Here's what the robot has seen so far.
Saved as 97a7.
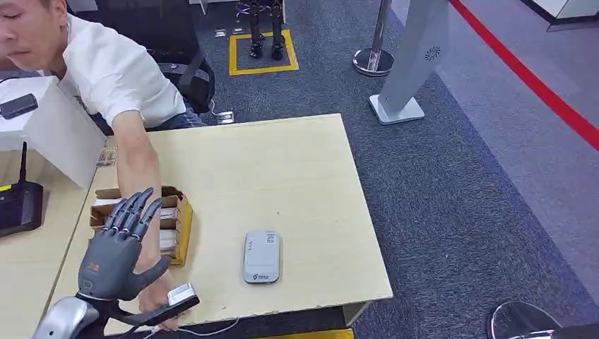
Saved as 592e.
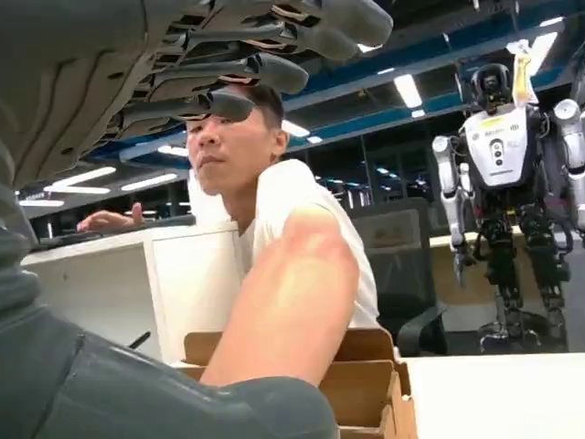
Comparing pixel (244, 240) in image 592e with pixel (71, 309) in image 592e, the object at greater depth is pixel (71, 309) in image 592e.
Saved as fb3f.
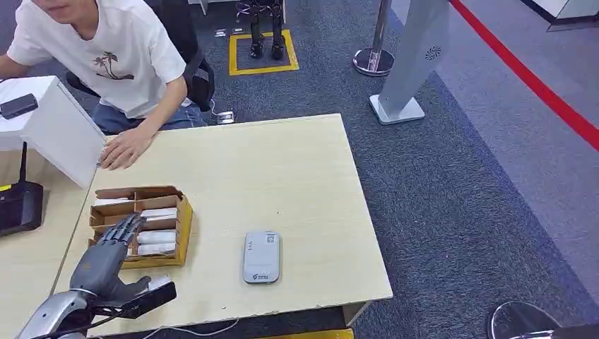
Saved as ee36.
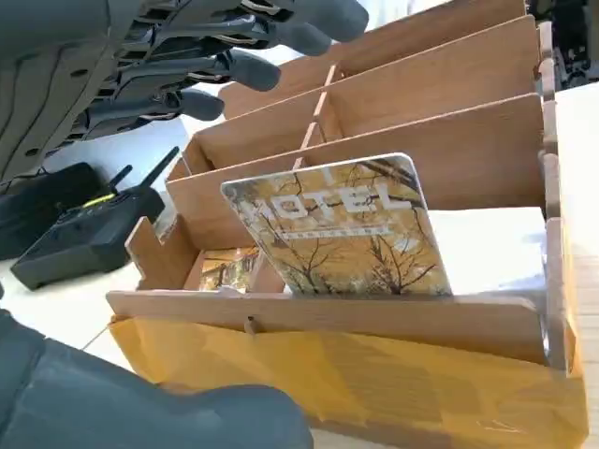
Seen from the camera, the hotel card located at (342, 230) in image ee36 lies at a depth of 115 mm.
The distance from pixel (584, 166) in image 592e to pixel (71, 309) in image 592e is 2026 mm.
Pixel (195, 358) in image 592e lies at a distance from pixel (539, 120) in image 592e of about 2055 mm.
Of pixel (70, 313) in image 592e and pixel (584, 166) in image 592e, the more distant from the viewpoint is pixel (584, 166) in image 592e.
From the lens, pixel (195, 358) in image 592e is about 353 mm away.
